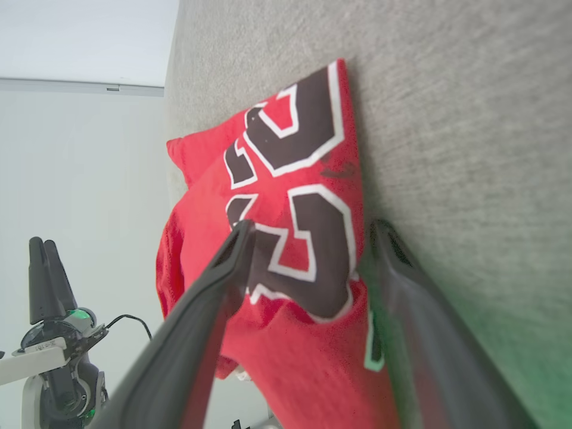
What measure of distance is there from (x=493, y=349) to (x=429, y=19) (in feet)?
0.267

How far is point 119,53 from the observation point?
746 mm

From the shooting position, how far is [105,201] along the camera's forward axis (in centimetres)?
86.8

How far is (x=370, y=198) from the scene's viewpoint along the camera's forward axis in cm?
9.3

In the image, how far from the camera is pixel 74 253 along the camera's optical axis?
2.744 feet

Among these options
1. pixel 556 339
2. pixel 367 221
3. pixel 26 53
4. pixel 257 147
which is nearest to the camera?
pixel 556 339

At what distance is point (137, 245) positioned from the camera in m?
0.904

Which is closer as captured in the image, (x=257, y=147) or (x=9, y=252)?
(x=257, y=147)

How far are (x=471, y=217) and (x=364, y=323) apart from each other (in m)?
0.048

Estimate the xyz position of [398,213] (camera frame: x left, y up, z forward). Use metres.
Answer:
(-0.034, 0.001, 0.084)

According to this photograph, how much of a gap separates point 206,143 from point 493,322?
0.612ft

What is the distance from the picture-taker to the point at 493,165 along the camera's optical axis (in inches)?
2.31

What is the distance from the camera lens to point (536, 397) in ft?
0.200

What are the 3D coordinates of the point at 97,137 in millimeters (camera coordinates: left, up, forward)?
(558, 230, 892)

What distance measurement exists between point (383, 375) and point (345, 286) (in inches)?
1.31

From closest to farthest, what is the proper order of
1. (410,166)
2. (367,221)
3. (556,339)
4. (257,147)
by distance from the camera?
(556,339) → (410,166) → (367,221) → (257,147)

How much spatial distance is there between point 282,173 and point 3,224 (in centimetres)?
97.6

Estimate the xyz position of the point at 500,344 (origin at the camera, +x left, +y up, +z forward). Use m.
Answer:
(-0.052, -0.031, 0.066)

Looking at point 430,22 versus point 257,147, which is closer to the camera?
point 430,22

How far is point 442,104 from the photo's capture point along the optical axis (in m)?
0.065

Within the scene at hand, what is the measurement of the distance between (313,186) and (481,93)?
5.2cm

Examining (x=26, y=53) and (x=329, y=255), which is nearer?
(x=329, y=255)

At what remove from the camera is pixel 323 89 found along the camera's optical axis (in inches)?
3.59
